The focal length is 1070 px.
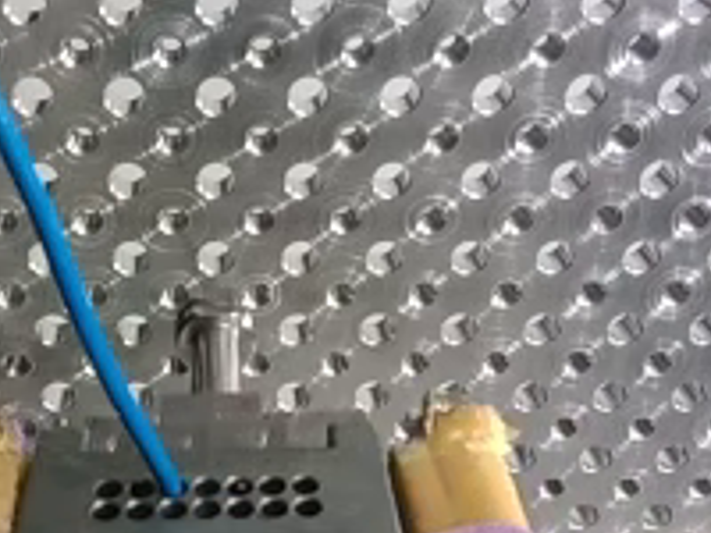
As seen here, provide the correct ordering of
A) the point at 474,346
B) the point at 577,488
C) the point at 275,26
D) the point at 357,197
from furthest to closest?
1. the point at 577,488
2. the point at 474,346
3. the point at 357,197
4. the point at 275,26

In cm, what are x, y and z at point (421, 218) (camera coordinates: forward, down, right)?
(25.1, -1.1, 1.5)

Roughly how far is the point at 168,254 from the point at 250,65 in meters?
0.049

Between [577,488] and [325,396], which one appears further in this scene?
[577,488]

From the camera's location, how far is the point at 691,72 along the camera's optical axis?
24.3 cm

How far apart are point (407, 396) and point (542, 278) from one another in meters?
0.044

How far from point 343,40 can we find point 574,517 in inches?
5.94

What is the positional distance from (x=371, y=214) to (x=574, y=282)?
5.3 centimetres

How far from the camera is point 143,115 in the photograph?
0.229m

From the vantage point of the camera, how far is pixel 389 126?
23.9 cm

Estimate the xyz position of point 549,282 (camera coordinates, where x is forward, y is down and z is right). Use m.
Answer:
(0.264, 0.004, 0.045)

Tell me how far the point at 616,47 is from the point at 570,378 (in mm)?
85

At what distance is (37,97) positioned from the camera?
0.224 metres

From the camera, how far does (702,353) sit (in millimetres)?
279

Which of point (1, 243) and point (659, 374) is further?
point (659, 374)

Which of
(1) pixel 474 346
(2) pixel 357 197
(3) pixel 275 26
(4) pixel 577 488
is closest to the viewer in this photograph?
(3) pixel 275 26

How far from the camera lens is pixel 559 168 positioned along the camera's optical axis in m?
0.249

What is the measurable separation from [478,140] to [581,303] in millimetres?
52

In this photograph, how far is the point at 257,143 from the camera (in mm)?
237

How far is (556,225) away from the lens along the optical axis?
0.256 meters

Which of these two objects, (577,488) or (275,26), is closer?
(275,26)

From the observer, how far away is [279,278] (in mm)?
253

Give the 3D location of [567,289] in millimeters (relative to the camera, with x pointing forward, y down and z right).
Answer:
(265, 6, 50)
